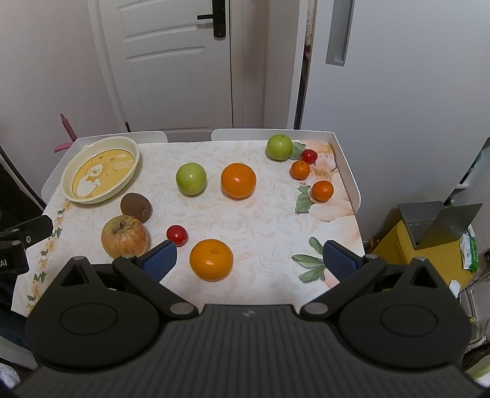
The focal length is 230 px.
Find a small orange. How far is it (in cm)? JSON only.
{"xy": [300, 169], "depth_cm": 41.7}
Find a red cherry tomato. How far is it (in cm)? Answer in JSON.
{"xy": [177, 234], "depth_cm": 32.4}
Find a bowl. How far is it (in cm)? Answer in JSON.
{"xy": [104, 166], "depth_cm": 44.7}
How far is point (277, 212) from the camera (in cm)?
38.1
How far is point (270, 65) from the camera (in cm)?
89.4
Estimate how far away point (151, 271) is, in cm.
9.9
